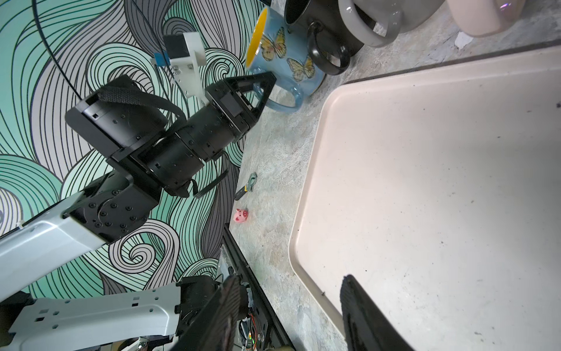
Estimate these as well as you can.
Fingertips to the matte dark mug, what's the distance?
0.268 meters
